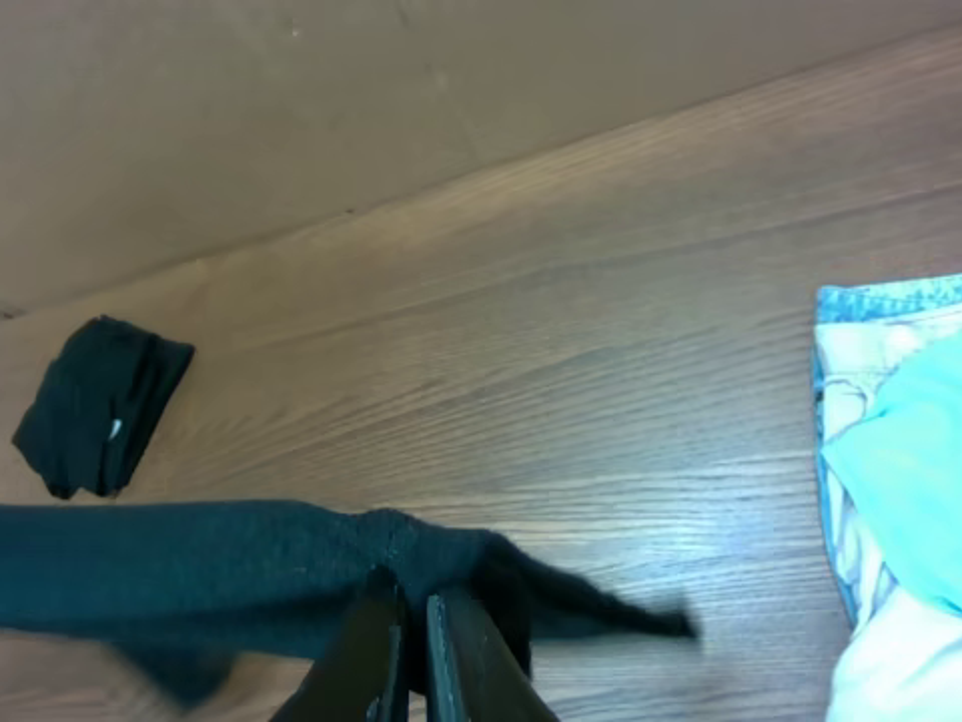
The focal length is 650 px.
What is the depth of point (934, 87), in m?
0.573
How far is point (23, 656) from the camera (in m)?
0.751
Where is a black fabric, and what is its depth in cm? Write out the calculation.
Location: (115, 372)
Edges: (52, 494), (137, 328)
Span in pixels = √((137 - 52)² + (494 - 328)²) = 186 px
Physical span ≈ 23.1 cm
Depth = focal length × physical span / span in pixels = 650 × 23.1 / 186 = 80.7 cm
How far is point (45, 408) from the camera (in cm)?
84.5
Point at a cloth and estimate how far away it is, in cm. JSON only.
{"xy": [948, 460], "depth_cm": 42.2}
